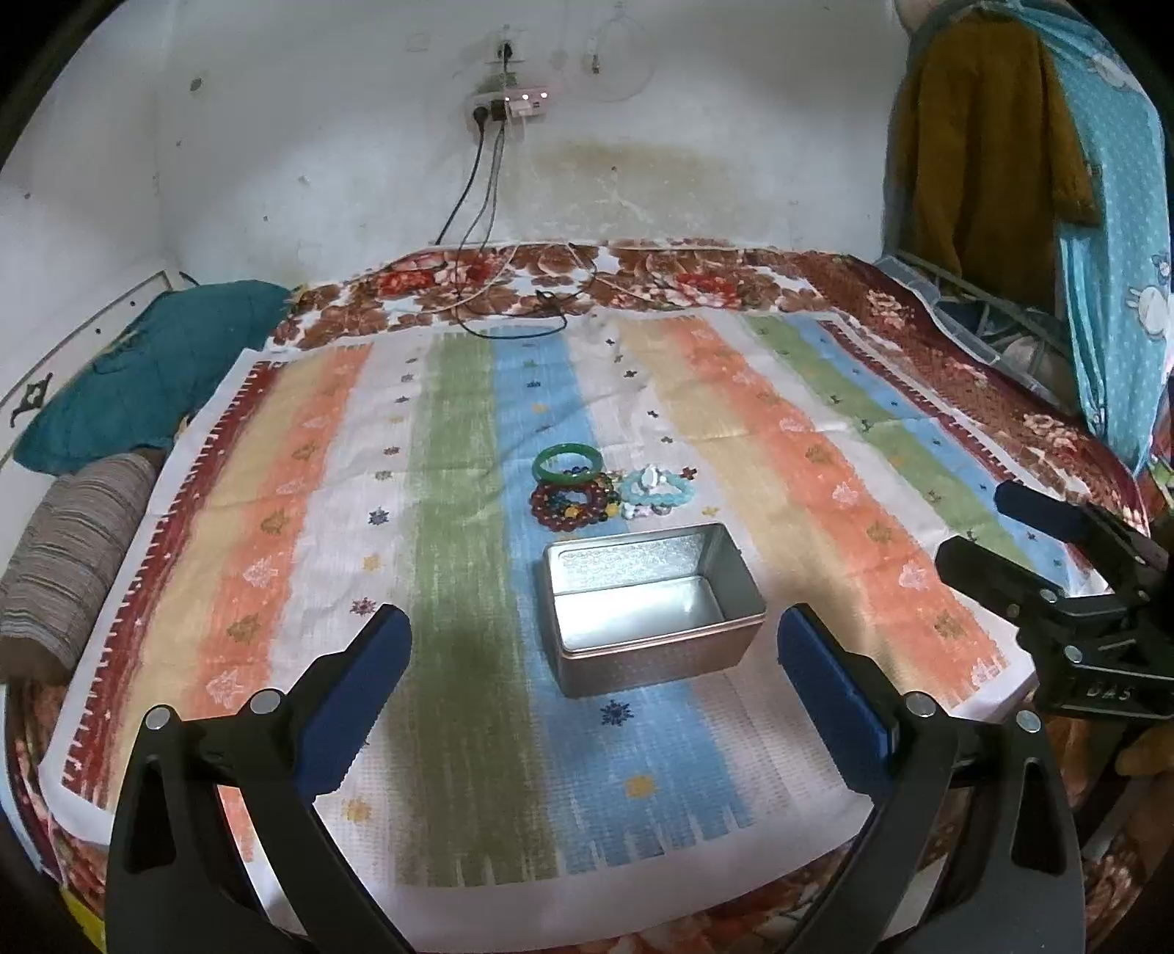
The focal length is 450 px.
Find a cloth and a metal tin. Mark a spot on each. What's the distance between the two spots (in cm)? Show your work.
Cloth: pixel (344, 475), depth: about 46.5 cm
Metal tin: pixel (662, 604), depth: about 35.7 cm
Offset across the image: about 36.0 cm
Depth offset = 46.5 - 35.7 = 10.8 cm
Total distance = sqrt(offset across the image^2 + depth offset^2) = sqrt(36.0^2 + 10.8^2) = 37.6 cm
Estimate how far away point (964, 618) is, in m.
0.33
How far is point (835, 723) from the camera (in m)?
0.07
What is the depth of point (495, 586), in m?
0.37
